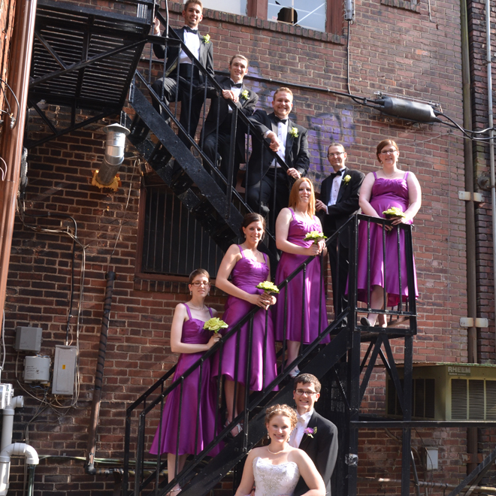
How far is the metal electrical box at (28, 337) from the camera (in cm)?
593.4
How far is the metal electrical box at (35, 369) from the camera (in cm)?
590.6
